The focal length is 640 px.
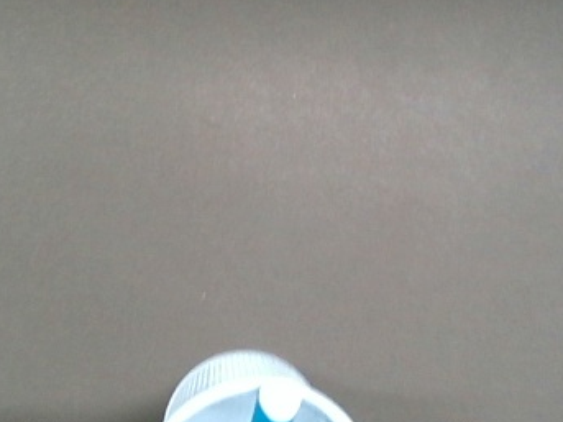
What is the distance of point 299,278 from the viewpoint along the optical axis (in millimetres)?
338

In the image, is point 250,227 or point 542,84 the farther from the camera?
point 542,84

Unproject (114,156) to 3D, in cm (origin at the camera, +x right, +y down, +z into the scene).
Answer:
(-8.8, -2.8, 33.3)

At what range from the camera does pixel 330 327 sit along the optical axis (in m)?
0.34

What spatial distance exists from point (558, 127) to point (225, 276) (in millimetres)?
206

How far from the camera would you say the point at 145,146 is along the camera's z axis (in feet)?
1.10

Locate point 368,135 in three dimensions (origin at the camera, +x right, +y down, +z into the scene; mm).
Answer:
(48, -41, 349)

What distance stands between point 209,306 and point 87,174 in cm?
9.3

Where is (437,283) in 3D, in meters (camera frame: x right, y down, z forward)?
(0.085, 0.039, 0.346)

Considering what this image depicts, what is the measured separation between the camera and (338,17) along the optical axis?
352 mm

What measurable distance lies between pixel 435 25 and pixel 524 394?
211mm

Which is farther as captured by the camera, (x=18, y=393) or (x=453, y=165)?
(x=453, y=165)

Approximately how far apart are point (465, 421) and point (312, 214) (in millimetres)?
139

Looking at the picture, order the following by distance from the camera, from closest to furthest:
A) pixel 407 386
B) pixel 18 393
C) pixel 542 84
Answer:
pixel 18 393 < pixel 407 386 < pixel 542 84

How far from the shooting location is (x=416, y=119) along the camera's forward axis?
1.156ft

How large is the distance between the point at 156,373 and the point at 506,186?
0.21m

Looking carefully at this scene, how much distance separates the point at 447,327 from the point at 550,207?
0.09 m

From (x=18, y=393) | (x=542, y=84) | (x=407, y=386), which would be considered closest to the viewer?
(x=18, y=393)

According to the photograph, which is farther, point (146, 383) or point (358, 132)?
point (358, 132)

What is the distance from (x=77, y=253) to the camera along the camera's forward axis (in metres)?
0.33

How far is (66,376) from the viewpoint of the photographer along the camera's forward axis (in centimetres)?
32.1

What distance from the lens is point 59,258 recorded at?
0.33m

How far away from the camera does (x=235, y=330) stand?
1.090 feet
